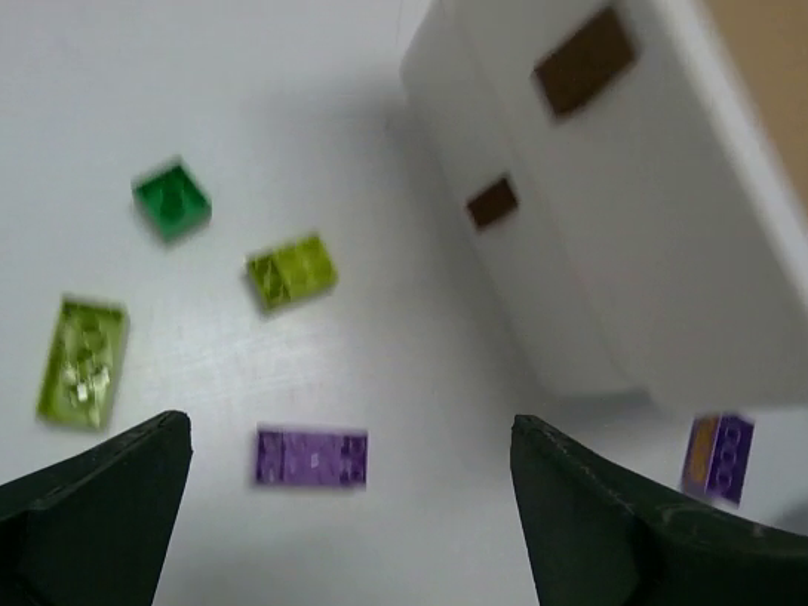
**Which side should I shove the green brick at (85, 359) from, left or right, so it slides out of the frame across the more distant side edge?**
left

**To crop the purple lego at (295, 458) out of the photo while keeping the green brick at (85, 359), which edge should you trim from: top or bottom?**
bottom

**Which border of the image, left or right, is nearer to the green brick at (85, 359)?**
left

